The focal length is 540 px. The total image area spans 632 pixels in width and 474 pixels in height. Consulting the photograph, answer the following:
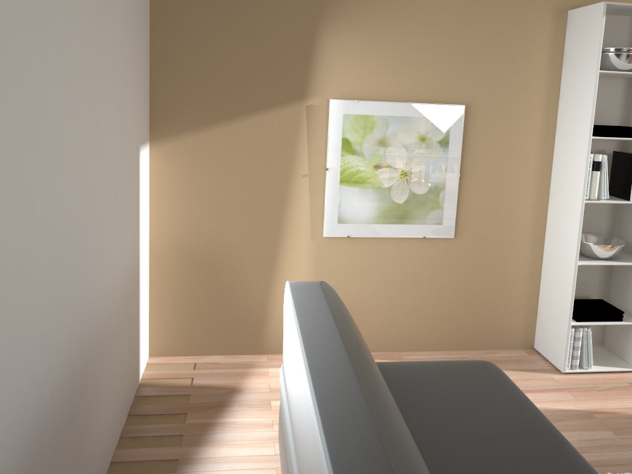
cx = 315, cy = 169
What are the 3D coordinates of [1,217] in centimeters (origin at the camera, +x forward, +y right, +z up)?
(120, -70, -11)

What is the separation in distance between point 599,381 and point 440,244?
119cm

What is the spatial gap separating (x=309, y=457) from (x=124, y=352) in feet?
4.88

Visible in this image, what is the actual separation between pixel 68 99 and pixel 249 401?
1.87 metres

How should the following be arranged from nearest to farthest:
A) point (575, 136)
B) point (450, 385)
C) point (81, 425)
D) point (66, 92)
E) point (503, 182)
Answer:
point (66, 92), point (81, 425), point (450, 385), point (575, 136), point (503, 182)

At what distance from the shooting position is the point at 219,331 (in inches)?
128

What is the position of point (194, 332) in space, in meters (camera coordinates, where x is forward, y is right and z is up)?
(3.24, -0.72, -0.97)

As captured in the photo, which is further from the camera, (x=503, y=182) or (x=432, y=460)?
(x=503, y=182)

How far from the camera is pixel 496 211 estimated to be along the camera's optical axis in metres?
3.38

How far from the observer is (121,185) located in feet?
7.84

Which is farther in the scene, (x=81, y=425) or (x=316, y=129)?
(x=316, y=129)

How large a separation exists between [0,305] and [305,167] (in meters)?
2.11

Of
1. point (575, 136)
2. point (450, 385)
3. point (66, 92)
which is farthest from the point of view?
point (575, 136)

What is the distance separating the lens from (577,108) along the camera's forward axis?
314 cm

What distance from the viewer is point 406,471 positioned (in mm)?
1104

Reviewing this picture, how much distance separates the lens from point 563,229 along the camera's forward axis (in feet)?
10.7

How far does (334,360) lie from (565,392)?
214 centimetres

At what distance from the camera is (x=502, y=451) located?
68.1 inches

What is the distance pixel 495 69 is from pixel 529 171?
2.21 feet

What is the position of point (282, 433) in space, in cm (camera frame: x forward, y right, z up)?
(211, -13, -102)

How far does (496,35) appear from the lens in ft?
10.6

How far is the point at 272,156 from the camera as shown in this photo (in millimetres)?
3157

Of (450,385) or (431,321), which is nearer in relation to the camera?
(450,385)
